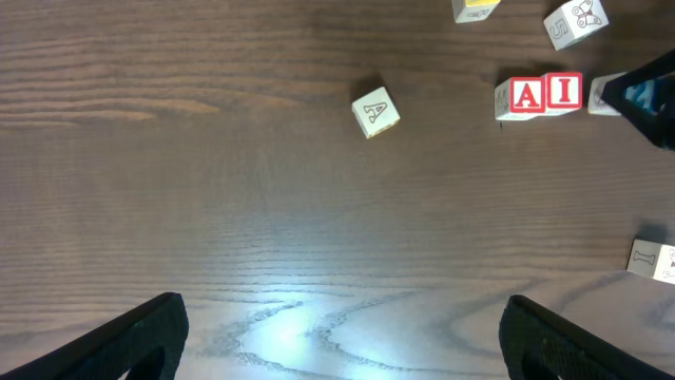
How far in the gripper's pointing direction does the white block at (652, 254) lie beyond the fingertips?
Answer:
About 16.4 centimeters
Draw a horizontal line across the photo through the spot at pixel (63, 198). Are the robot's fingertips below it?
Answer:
Yes
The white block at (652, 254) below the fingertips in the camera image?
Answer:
No
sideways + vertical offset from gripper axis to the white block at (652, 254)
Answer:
Right: 26.5 centimeters / down: 10.3 centimeters
